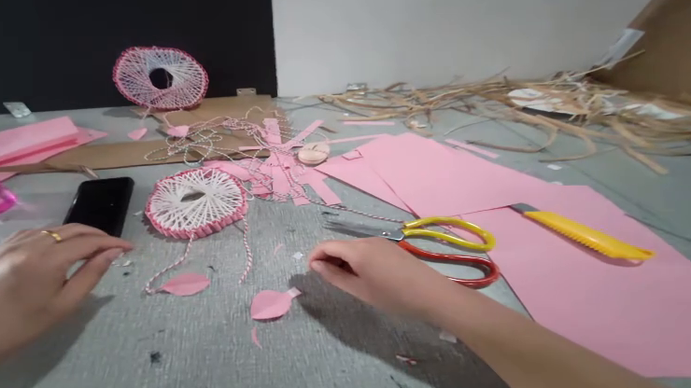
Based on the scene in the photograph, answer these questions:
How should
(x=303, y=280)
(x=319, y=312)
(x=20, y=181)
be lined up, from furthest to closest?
(x=20, y=181) → (x=303, y=280) → (x=319, y=312)

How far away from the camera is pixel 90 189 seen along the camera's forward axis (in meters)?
0.37

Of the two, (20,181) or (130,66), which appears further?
(130,66)

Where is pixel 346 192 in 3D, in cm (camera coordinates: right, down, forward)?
(-0.2, -0.1, 45.8)

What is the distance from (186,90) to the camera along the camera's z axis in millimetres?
643

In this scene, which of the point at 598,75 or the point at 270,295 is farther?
the point at 598,75

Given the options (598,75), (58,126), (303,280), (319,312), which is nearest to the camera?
(319,312)

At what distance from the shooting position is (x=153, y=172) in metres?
0.46

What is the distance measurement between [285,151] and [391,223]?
0.867ft

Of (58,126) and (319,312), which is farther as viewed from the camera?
(58,126)

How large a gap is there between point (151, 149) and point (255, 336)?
48.7cm

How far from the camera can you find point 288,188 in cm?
45.2

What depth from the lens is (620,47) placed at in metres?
0.91

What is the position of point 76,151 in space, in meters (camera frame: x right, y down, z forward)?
(-0.518, -0.111, 0.483)

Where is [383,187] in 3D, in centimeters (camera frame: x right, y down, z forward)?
(5.3, -1.1, 47.6)

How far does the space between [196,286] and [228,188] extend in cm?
19.0

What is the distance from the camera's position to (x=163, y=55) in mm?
603

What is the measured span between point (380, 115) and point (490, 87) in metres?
0.35

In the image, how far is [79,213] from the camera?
34.0 cm

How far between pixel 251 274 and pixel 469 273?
24.1cm

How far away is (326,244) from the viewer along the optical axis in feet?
0.91

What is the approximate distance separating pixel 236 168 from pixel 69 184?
0.931ft

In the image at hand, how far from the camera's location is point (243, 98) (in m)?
0.76
